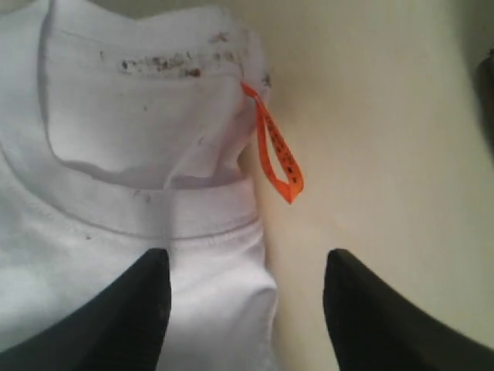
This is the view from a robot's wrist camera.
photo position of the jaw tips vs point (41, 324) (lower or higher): higher
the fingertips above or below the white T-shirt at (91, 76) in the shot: below
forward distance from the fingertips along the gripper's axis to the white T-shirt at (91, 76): 9.5 cm
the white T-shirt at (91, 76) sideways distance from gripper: left by 7.7 cm
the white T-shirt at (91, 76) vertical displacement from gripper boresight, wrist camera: up by 5.1 cm
